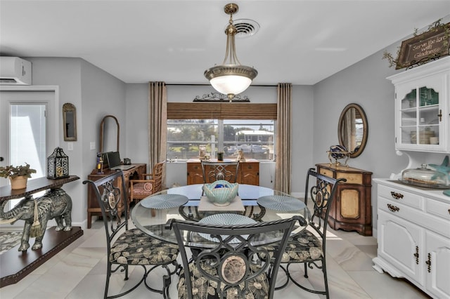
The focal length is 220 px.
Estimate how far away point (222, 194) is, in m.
1.86
